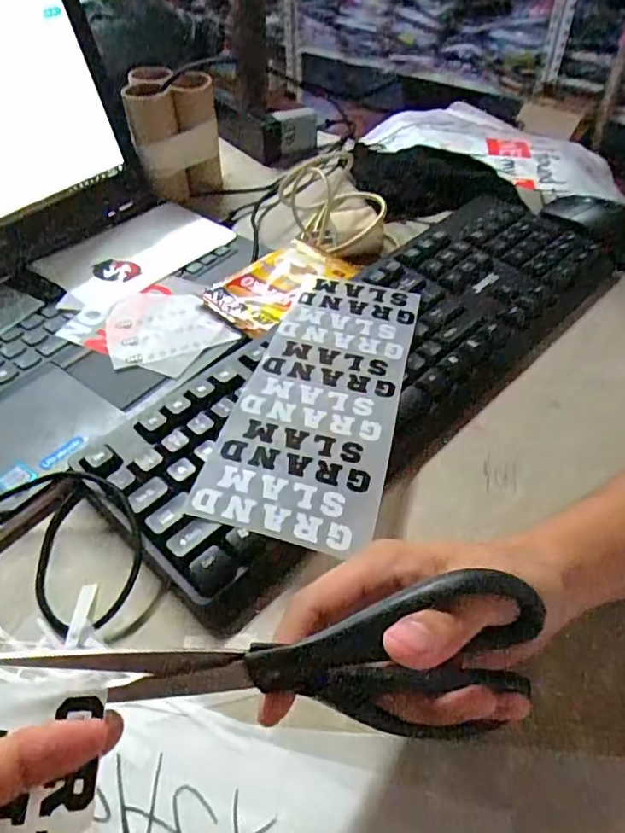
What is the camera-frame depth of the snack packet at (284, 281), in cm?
47.4
